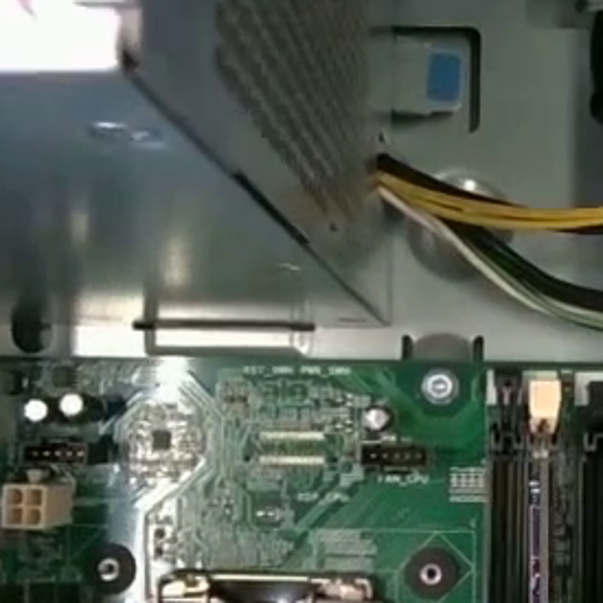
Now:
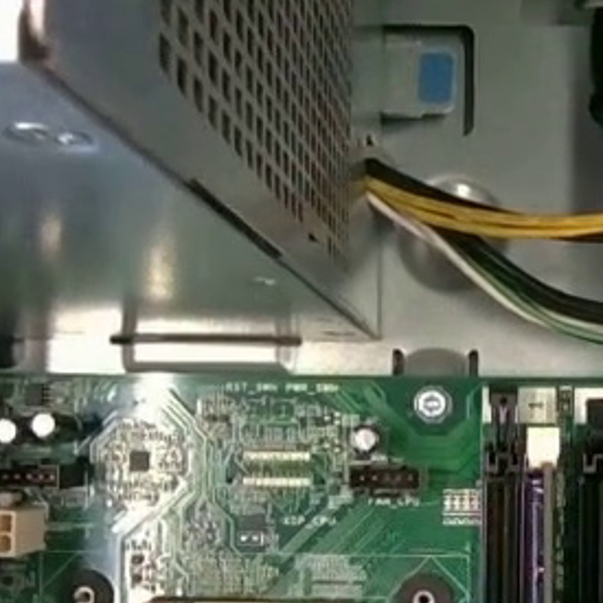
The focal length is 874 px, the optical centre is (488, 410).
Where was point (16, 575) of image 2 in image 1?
[45, 548]
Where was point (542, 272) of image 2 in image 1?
[545, 262]
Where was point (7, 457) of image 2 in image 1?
[37, 435]
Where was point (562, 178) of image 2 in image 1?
[564, 173]
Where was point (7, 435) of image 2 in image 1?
[37, 414]
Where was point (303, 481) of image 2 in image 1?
[317, 459]
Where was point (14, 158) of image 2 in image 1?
[89, 153]
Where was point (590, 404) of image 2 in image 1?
[592, 387]
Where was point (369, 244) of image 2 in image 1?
[381, 235]
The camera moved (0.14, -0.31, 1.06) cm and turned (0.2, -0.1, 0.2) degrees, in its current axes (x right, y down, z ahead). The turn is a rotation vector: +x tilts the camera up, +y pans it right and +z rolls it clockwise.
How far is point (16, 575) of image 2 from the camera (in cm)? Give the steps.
Match in image 1: (45, 548)
Lens distortion: too large to triangulate
Estimated depth ≈ 19.0 cm
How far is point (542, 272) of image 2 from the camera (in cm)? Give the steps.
Match in image 1: (545, 262)
Lens distortion: small
Without the rotation = (545, 262) rotated by (-0.2, 0.1, -0.2) degrees = (546, 265)
Parallax in y = 265 - 272 = -7 px, too small to triangulate
Estimated depth ≈ 19.7 cm
